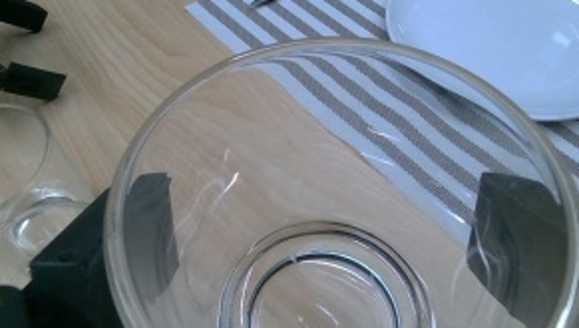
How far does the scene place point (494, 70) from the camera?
0.346 m

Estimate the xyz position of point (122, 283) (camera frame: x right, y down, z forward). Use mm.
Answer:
(-27, 19, 70)

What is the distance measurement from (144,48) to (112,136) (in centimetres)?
9.5

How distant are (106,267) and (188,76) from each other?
30.3cm

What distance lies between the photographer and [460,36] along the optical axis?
1.204 feet

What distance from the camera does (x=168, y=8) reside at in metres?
0.403

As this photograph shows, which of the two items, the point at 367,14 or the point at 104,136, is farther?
the point at 367,14

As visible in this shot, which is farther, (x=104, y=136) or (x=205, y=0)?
(x=205, y=0)

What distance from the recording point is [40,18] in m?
0.382

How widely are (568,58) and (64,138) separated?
40.2 cm

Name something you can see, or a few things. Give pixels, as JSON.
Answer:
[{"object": "clear round drinking glass", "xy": [343, 255]}]

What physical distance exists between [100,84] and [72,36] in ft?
0.232

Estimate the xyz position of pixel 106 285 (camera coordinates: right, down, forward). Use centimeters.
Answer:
(-3.0, 2.0, 7.1)

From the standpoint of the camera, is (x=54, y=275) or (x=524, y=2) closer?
(x=54, y=275)

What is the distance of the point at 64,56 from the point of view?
14.61 inches

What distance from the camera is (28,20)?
0.378 metres

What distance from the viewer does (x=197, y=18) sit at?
1.291ft

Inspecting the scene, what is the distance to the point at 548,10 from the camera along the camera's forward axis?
1.261 ft
